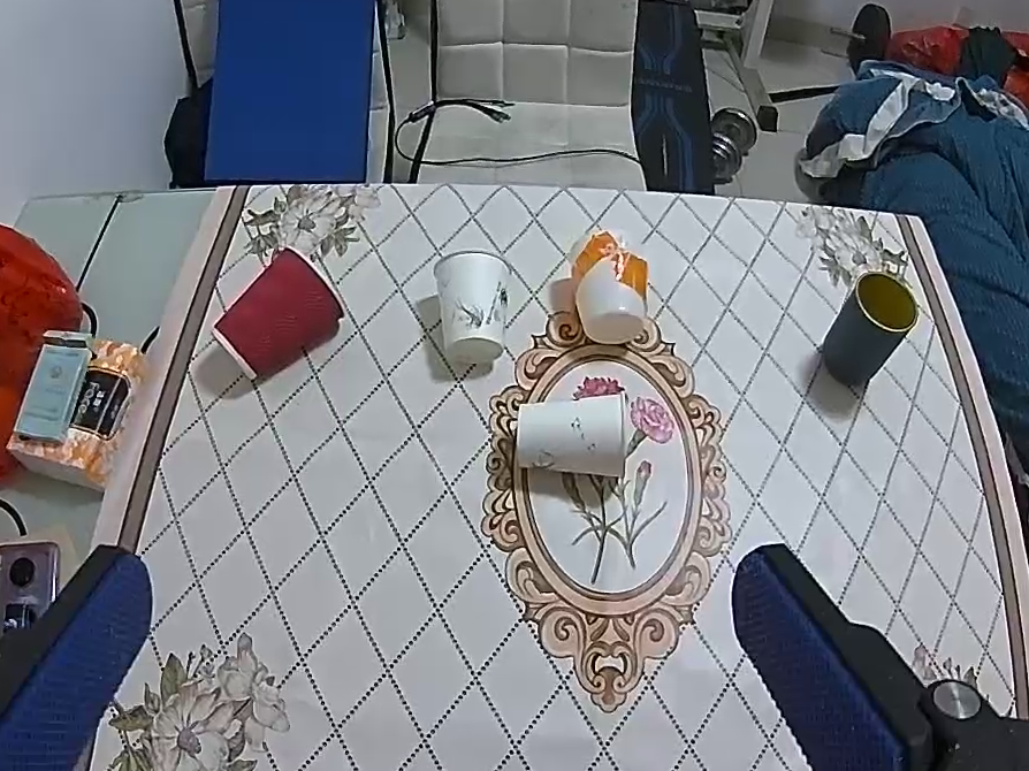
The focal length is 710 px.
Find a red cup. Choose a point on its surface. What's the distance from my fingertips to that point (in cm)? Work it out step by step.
Where the fingertips would meet: at (439, 522), depth: about 13.1 cm
Red cup: at (291, 311), depth: about 61.5 cm
Forward = object depth - fingertip depth = 61.5 - 13.1 = 48.4 cm
Right of the fingertips: about -13.2 cm
Down from the fingertips: about -5.9 cm
Total distance = sqrt(forward^2 + right^2 + down^2) = sqrt(48.4^2 + (-13.2)^2 + (-5.9)^2) = 50.5 cm
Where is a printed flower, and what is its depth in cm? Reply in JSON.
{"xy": [649, 414], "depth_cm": 60.8}
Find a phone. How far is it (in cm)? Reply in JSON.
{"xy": [22, 565], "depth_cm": 52.5}
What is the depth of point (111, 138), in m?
1.033
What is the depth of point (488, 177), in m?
1.219
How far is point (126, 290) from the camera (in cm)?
71.9
